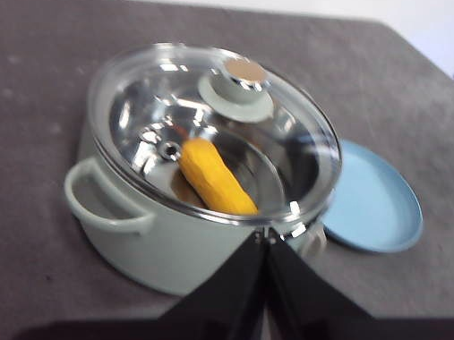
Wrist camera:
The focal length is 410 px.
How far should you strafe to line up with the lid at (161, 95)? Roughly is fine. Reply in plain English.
Close to 106 mm to the left.
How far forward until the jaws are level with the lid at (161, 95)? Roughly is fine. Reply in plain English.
304 mm in the pointing direction.
